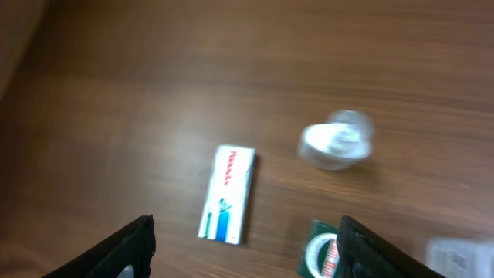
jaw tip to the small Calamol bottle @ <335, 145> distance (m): 0.166
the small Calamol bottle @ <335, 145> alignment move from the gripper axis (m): right by 0.083, then down by 0.037
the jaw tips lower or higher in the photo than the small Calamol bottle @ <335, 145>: lower
